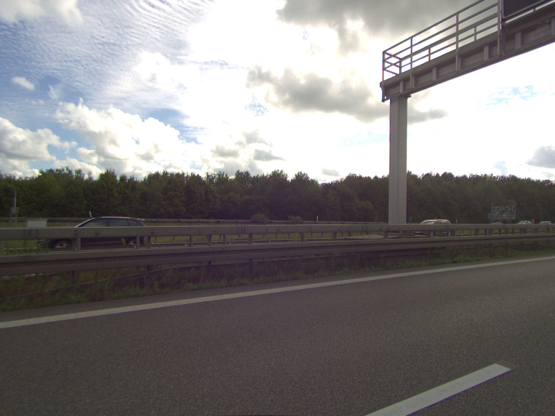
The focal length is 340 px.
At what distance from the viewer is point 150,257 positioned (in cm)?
648

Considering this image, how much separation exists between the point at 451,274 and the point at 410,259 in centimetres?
193

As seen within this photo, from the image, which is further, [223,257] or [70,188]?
[70,188]

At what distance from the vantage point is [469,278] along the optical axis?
8036 mm

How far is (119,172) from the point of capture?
5071 centimetres

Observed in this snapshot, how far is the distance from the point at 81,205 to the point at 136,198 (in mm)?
9982

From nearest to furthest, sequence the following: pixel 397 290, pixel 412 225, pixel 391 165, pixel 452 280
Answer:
pixel 397 290 → pixel 452 280 → pixel 412 225 → pixel 391 165

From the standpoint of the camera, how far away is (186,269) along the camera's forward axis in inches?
290

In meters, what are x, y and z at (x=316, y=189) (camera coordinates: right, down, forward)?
(7.07, -3.19, 62.75)

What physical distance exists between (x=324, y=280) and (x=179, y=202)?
4674 centimetres

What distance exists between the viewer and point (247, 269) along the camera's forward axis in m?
8.10

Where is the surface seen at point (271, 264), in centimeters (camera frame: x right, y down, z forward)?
(-16, 140, 874)

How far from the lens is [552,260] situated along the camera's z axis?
1158cm

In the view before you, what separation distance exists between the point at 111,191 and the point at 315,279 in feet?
161

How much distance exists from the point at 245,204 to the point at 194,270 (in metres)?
51.8

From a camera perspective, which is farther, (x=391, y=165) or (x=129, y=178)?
(x=129, y=178)

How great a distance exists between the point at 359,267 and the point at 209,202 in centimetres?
4770

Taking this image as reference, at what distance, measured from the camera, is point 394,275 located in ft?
26.9

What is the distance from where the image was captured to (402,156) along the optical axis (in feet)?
40.1

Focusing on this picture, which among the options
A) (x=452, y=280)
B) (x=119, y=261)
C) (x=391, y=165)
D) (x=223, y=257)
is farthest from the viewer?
(x=391, y=165)

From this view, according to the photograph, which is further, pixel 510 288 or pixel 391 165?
pixel 391 165

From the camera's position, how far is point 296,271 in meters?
8.37

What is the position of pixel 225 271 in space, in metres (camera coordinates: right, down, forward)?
(-1.18, 1.39, 7.67)
